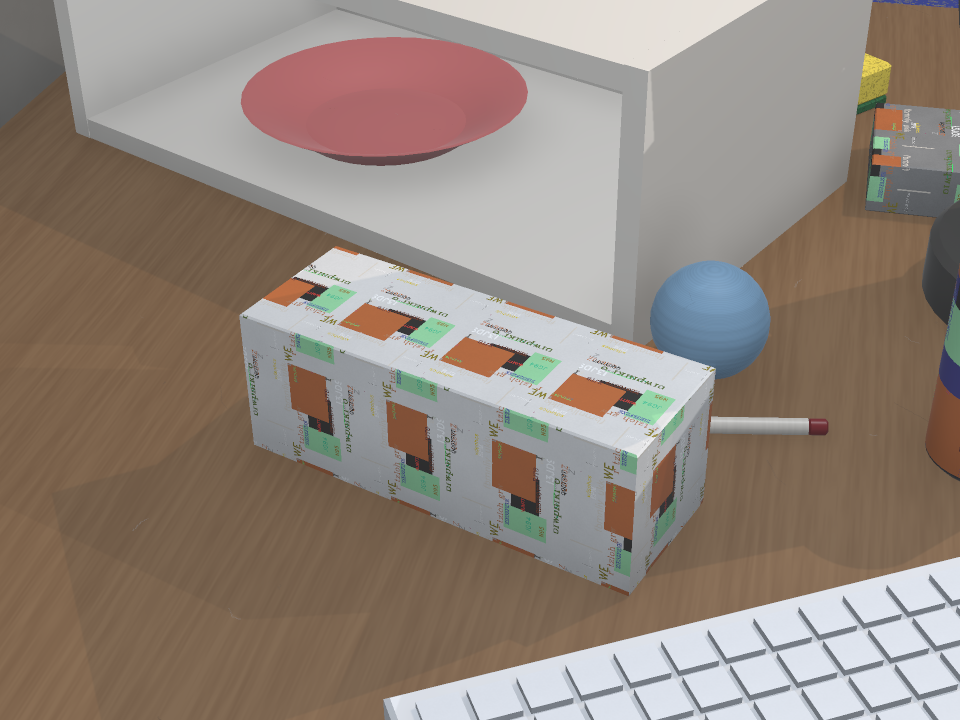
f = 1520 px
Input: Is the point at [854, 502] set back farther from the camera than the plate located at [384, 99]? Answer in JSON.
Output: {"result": false}
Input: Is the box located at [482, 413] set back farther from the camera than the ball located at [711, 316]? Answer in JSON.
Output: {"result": false}
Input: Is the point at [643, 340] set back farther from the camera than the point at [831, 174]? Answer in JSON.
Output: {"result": false}
